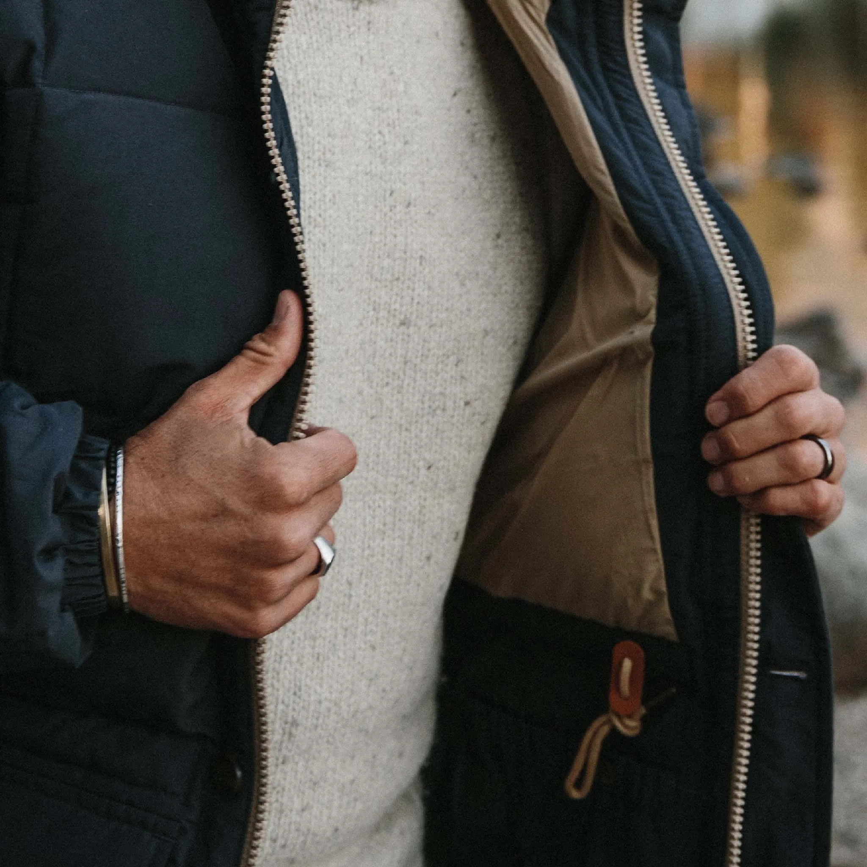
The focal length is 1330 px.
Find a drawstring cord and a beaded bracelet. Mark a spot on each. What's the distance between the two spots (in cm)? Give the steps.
Drawstring cord: at (612, 717), depth ≈ 66.4 cm
Beaded bracelet: at (120, 532), depth ≈ 54.0 cm
Offset in the image plane ≈ 24.0 cm
Depth offset = 66.4 - 54.0 = 12.4 cm
Total distance = √(offset in the image plane² + depth offset²) = √(24.0² + 12.4²) = 27.0 cm
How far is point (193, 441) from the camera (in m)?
0.545
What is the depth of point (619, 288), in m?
0.661
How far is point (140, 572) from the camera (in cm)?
54.8
